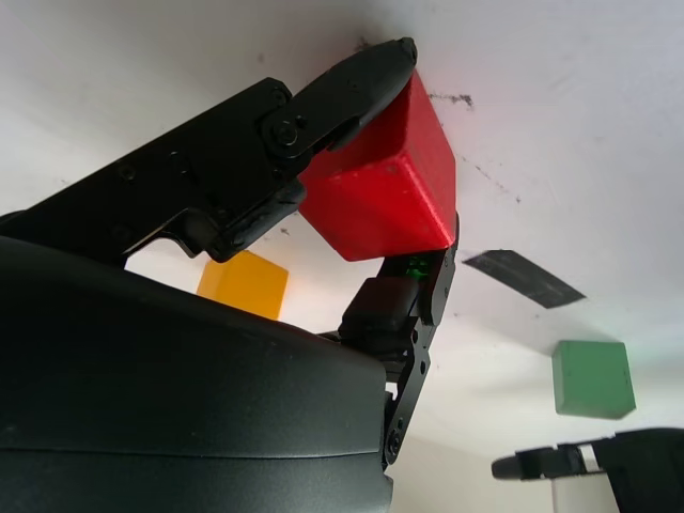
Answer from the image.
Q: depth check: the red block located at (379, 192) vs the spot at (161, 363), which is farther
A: The red block located at (379, 192).
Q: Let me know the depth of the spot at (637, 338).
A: 30.8 centimetres.
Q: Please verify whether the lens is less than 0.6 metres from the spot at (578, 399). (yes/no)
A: Yes.
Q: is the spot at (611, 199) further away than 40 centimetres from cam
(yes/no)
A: No.
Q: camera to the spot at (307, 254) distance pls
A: 27.2 centimetres.
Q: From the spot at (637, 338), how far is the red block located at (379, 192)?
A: 28.3 centimetres.
